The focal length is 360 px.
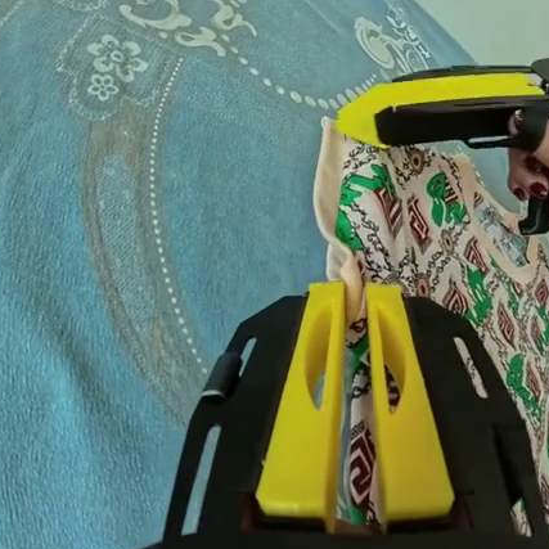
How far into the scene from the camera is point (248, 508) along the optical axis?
6.1cm

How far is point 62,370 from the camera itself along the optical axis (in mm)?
136

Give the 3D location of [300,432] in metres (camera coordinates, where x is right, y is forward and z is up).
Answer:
(0.005, 0.073, -0.034)

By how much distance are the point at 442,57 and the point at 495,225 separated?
0.358 meters

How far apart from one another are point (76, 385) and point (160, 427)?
0.133ft

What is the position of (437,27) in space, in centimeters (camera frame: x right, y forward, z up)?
(31.0, 59.9, 52.6)

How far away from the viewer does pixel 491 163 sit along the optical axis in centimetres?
50.2

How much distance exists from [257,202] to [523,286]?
0.399 m

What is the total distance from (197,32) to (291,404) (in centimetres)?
27.9

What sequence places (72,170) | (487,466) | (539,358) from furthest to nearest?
1. (539,358)
2. (72,170)
3. (487,466)

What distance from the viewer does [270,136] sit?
25.0cm

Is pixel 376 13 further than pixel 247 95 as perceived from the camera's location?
Yes

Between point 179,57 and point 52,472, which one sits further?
point 179,57

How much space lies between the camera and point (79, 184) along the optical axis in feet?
0.549

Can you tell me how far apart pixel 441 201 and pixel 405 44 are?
1.040ft

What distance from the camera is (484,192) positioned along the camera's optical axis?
43.1 cm

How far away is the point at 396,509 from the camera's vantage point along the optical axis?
55mm

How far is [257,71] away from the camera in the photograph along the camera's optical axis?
0.267 meters

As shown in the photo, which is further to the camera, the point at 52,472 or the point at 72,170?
the point at 72,170

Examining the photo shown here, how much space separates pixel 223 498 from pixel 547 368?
1.689ft

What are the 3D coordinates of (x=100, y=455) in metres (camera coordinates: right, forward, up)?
(-0.075, 0.131, -0.072)

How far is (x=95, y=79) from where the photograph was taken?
0.188m

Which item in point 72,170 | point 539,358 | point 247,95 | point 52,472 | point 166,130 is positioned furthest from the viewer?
point 539,358
